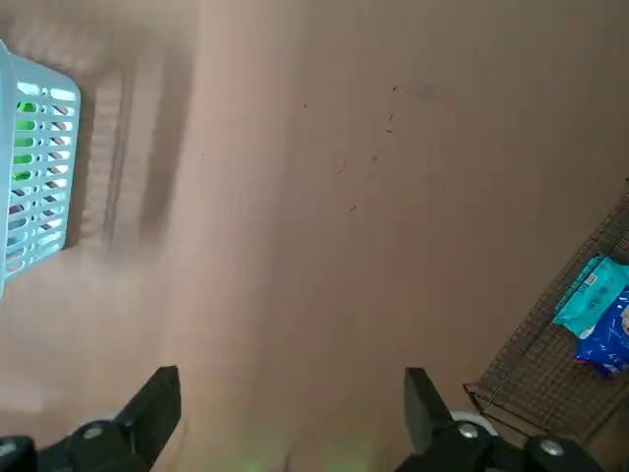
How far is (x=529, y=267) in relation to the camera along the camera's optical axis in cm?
56.6

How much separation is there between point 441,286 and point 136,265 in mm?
463

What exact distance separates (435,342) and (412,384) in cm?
51.3

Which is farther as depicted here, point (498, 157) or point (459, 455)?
point (498, 157)

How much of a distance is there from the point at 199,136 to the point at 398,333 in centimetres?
41.7

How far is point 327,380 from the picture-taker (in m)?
0.616

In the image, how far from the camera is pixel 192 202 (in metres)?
0.547

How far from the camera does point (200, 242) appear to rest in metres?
0.561

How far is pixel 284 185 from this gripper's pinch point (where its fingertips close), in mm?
407

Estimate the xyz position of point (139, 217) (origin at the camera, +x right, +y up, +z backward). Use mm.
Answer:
(-258, 29, -553)

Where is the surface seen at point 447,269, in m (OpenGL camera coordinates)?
(0.197, -0.048, -0.568)

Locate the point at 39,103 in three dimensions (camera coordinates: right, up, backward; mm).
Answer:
(-304, 147, -416)

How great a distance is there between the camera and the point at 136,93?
0.511 meters

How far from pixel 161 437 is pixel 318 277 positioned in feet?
1.489

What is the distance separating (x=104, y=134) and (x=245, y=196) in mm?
211

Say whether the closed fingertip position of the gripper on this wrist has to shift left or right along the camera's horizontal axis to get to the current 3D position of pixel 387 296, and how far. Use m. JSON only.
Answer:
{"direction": "right", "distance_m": 0.118}

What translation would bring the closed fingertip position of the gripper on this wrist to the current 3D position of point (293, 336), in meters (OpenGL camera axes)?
(-0.027, -0.101, -0.442)

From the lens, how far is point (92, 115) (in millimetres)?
518

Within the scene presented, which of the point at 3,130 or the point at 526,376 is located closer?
the point at 3,130

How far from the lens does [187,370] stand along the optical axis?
0.615m

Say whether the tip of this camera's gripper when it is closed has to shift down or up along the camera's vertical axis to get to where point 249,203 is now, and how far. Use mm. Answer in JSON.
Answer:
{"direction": "up", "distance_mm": 104}

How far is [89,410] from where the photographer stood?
25.03 inches

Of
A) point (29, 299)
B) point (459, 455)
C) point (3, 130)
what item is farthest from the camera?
point (29, 299)

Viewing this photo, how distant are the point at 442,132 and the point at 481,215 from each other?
5.24 inches

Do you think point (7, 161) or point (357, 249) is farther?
point (357, 249)

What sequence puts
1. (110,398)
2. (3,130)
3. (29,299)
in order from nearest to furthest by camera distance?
(3,130)
(29,299)
(110,398)

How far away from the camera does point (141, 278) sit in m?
0.576
